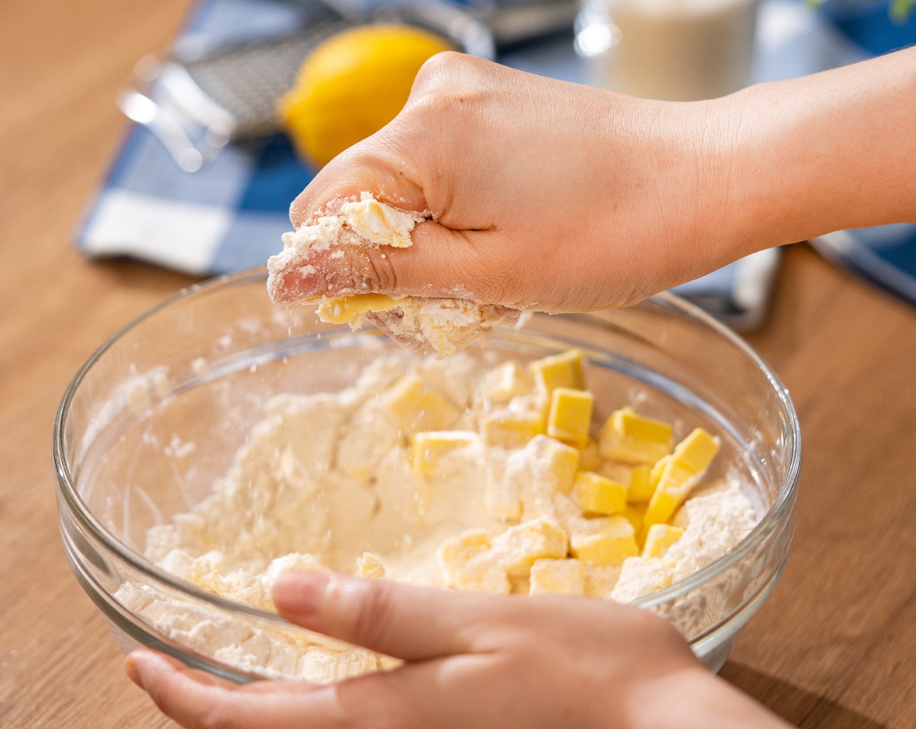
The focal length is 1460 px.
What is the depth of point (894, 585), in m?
0.447
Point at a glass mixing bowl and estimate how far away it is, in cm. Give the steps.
Location: (300, 354)
Endpoints: (53, 448), (795, 437)
Size in the image = √((795 - 53)² + (448 - 437)²) = 742 px
Physical size ≈ 22.9 cm
Depth = focal length × physical size / size in the image = 1460 × 22.9 / 742 = 45.1 cm
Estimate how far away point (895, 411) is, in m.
0.506
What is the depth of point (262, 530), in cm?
45.0
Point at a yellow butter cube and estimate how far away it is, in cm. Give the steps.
Location: (680, 475)
Endpoints: (645, 527), (707, 433)
Size in the image = √((707 - 645)² + (527 - 433)²) = 113 px
Physical size ≈ 3.4 cm
Depth = focal length × physical size / size in the image = 1460 × 3.4 / 113 = 43.9 cm
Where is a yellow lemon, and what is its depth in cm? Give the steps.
Location: (354, 87)
Endpoints: (292, 138), (424, 30)
Size in the image = √((424 - 292)² + (138 - 30)²) = 171 px
Physical size ≈ 6.9 cm
Depth = focal length × physical size / size in the image = 1460 × 6.9 / 171 = 58.9 cm
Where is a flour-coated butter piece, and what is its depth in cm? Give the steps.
Location: (419, 405)
Endpoints: (385, 394), (456, 420)
Size in the image = √((456 - 385)² + (420 - 394)²) = 76 px
Physical size ≈ 2.5 cm
Depth = focal length × physical size / size in the image = 1460 × 2.5 / 76 = 48.0 cm
